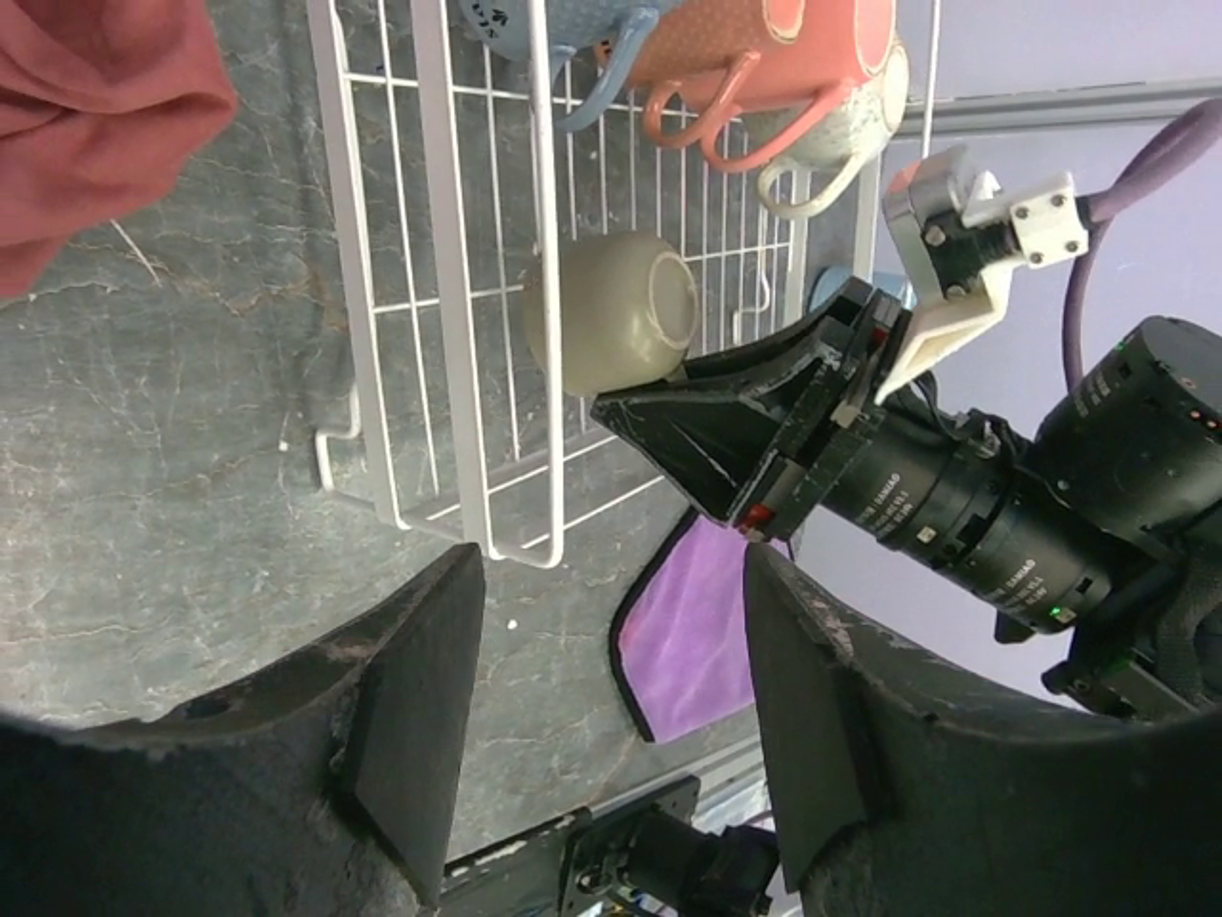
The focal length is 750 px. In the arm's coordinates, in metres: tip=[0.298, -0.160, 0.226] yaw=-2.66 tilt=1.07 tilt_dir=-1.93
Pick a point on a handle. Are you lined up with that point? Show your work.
Handle: at (718, 113)
Spot straight below the gripper: (140, 426)
Gap right in the picture: about 0.231 m
Gap up in the picture: about 0.126 m
Picture right, in the arm's axes = (cos(yaw), sin(yaw)) = (cos(-2.66), sin(-2.66)) = (-0.886, -0.463)
Picture up, in the arm's axes = (-sin(yaw), cos(yaw)) = (0.463, -0.886)
Move = gap right * picture right + gap up * picture up = 0.231 * (-0.886, -0.463) + 0.126 * (0.463, -0.886) = (-0.146, -0.219) m
Target = tip + move = (0.298, -0.160) + (-0.146, -0.219) = (0.152, -0.379) m
Length of the move = sqrt((-0.146)^2 + (-0.219)^2) = 0.263 m
Lined up (within 0.02 m)? 0.263 >= 0.02, so no
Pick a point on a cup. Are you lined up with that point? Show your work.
Cup: at (854, 132)
Spot straight below the gripper: (140, 426)
Gap right in the picture: about 0.366 m
Gap up in the picture: about 0.134 m
Picture right, in the arm's axes = (cos(yaw), sin(yaw)) = (cos(-2.66), sin(-2.66)) = (-0.886, -0.463)
Picture up, in the arm's axes = (-sin(yaw), cos(yaw)) = (0.463, -0.886)
Move = gap right * picture right + gap up * picture up = 0.366 * (-0.886, -0.463) + 0.134 * (0.463, -0.886) = (-0.262, -0.288) m
Target = tip + move = (0.298, -0.160) + (-0.262, -0.288) = (0.036, -0.448) m
Length of the move = sqrt((-0.262)^2 + (-0.288)^2) = 0.389 m
Lined up (within 0.02 m)? 0.389 >= 0.02, so no
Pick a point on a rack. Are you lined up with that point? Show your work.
Rack: at (482, 457)
Spot straight below the gripper: (140, 426)
Gap right in the picture: about 0.066 m
Gap up in the picture: about -0.010 m
Picture right, in the arm's axes = (cos(yaw), sin(yaw)) = (cos(-2.66), sin(-2.66)) = (-0.886, -0.463)
Picture up, in the arm's axes = (-sin(yaw), cos(yaw)) = (0.463, -0.886)
Move = gap right * picture right + gap up * picture up = 0.066 * (-0.886, -0.463) + (-0.010) * (0.463, -0.886) = (-0.063, -0.022) m
Target = tip + move = (0.298, -0.160) + (-0.063, -0.022) = (0.235, -0.182) m
Length of the move = sqrt((-0.063)^2 + (-0.022)^2) = 0.067 m
Lined up (within 0.02 m)? 0.067 >= 0.02, so no
